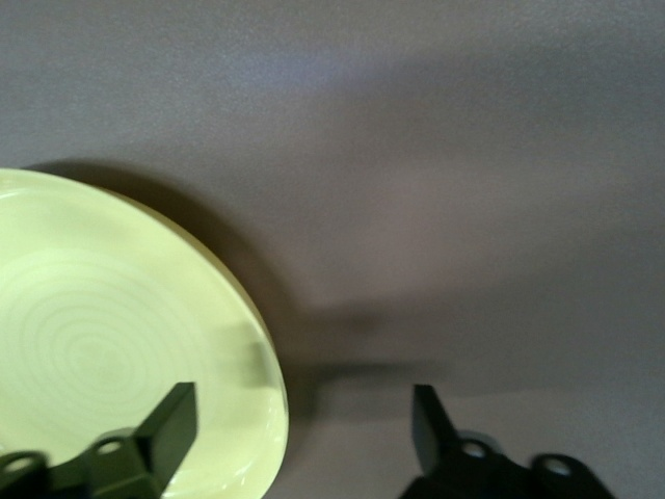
Q: How far would my fingertips travel in a straight line to get to the yellow plate seen at (118, 307)?
A: 3.4 inches
